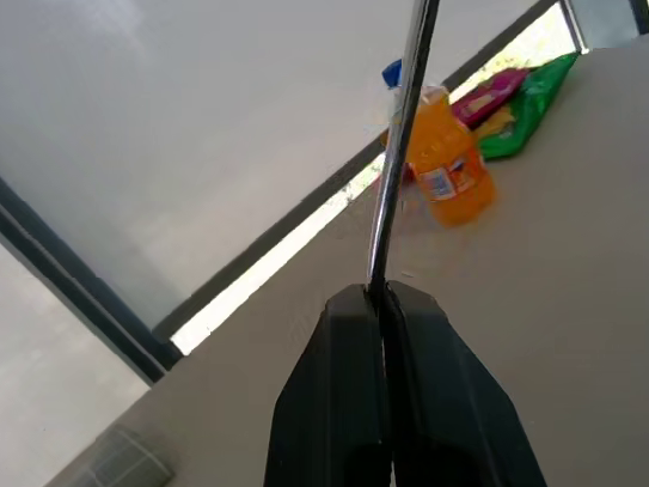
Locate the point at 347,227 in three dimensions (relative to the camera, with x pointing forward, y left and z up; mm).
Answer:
(611, -30, 20)

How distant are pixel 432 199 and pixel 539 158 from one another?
12.1cm

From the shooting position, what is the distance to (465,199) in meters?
0.440

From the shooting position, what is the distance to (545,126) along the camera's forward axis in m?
0.525

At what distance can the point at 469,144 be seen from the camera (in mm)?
424

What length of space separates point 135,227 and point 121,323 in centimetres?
14.4

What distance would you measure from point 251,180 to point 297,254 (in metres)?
0.205

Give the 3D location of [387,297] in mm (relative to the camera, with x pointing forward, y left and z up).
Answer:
(87, -12, -10)

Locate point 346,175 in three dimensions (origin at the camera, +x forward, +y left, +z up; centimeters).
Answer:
(84.6, -3.9, 12.1)

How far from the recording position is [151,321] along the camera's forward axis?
0.720m

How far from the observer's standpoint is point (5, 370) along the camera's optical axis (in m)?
0.637

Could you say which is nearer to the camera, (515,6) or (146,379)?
(146,379)

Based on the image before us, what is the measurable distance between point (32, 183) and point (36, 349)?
9.19 inches

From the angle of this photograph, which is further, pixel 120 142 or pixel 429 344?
pixel 120 142

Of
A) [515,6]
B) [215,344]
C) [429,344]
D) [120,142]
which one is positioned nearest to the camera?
[429,344]

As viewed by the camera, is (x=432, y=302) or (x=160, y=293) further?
(x=160, y=293)

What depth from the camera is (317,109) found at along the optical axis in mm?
825

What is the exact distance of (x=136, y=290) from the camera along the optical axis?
71.3cm

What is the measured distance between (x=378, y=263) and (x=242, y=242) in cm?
69.4

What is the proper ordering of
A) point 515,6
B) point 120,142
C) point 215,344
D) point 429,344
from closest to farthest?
1. point 429,344
2. point 215,344
3. point 120,142
4. point 515,6

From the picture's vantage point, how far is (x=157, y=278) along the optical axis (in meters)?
0.725

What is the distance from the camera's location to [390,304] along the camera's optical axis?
0.085 meters

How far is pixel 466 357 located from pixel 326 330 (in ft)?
0.072
